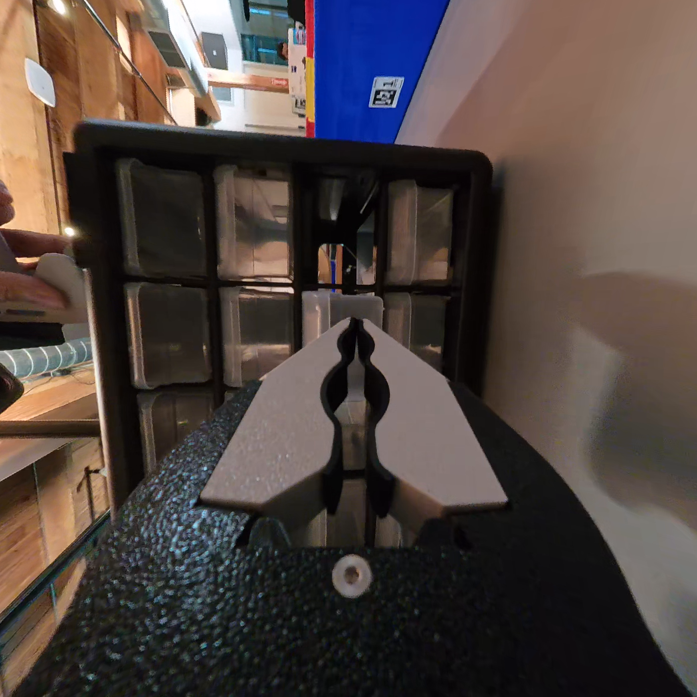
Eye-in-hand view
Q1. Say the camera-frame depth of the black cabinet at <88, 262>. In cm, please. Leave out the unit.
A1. 15.9

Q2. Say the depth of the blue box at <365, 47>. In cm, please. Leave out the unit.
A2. 28.2

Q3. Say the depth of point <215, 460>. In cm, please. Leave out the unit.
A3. 7.3

